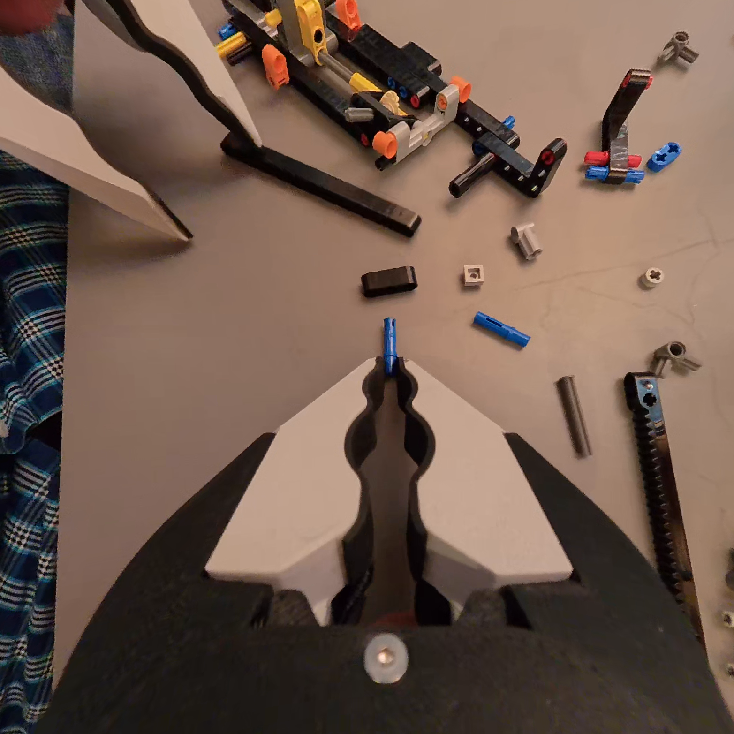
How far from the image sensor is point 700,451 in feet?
0.441

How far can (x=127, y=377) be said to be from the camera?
0.167m

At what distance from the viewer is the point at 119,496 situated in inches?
5.98

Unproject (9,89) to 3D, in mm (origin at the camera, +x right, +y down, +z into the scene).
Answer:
(-110, -85, 133)

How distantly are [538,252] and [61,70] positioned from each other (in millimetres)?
297

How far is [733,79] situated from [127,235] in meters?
0.299

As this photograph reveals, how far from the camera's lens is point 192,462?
153 mm

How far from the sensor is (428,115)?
0.194m

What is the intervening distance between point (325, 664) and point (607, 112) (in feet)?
0.773

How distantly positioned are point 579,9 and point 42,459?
339mm

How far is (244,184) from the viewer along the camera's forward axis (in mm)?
192

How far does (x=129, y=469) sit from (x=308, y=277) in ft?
0.355

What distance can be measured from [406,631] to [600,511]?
0.046 m

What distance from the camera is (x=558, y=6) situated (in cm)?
20.8

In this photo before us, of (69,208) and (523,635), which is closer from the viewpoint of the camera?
(523,635)

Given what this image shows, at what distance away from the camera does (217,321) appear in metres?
0.172

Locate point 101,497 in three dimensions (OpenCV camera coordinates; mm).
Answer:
(-104, 52, 152)

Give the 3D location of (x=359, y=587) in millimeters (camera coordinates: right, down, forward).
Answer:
(-2, 81, 131)

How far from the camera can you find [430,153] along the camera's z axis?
0.618 ft
